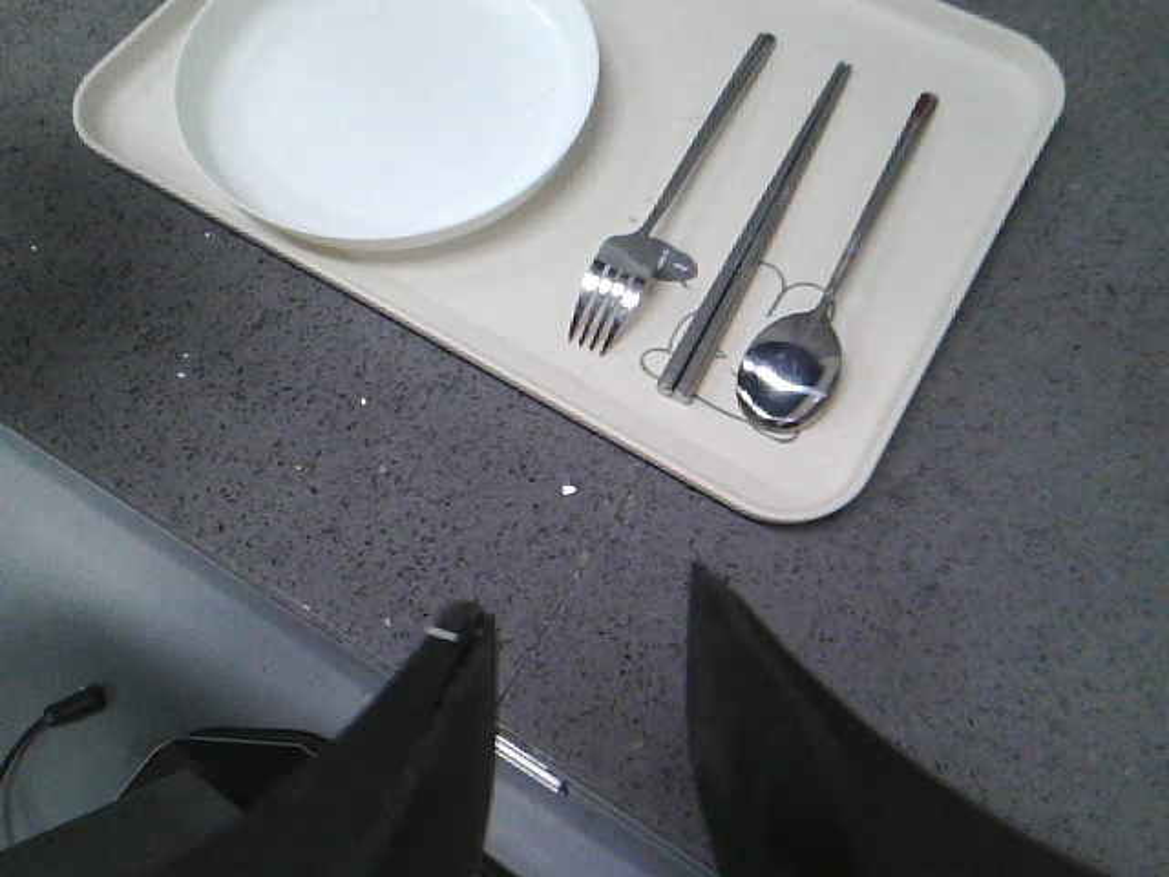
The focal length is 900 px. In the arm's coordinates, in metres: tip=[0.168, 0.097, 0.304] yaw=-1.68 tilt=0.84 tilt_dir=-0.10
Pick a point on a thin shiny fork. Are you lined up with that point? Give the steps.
Thin shiny fork: at (631, 260)
Where the gripper would land if it went straight down: (613, 798)
Offset right in the picture ≈ 0.015 m
Offset up in the picture ≈ 0.198 m
Picture right, in the arm's axes = (cos(yaw), sin(yaw)) = (cos(-1.68), sin(-1.68)) = (-0.109, -0.994)
Picture up, in the arm's axes = (-sin(yaw), cos(yaw)) = (0.994, -0.109)
Move = offset right × picture right + offset up × picture up = 0.015 × (-0.109, -0.994) + 0.198 × (0.994, -0.109) = (0.195, -0.036) m
New position = tip + move = (0.168, 0.097) + (0.195, -0.036) = (0.363, 0.061) m
Distance to move = √(0.195² + (-0.036)²) = 0.198 m
Lined up (within 0.02 m)? 0.198 ≥ 0.02, so no
